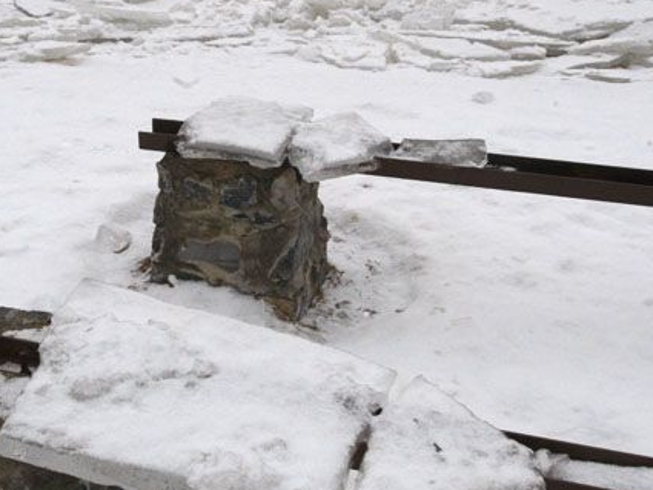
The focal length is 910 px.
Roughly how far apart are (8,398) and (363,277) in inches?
54.7

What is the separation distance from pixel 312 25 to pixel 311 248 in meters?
2.44

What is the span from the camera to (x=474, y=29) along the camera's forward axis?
4747 mm

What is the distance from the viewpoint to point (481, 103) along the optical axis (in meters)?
4.00

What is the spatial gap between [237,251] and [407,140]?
1.96ft

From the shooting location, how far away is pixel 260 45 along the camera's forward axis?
456 cm

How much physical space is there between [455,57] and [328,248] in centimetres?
185

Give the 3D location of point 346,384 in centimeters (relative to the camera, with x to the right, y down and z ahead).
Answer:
(3, 25, 172)

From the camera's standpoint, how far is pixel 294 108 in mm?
2838

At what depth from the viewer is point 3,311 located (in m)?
2.16

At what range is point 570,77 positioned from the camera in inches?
168

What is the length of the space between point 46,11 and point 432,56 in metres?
2.19

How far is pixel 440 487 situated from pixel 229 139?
3.92 feet

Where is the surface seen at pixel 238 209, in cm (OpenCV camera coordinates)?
(-25, -10, 255)

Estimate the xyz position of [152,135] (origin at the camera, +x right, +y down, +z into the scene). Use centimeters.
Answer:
(-50, -31, 257)

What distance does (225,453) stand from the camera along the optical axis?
1.53 metres

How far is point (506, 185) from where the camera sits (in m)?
2.59

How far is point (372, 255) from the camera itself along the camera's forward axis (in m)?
2.98
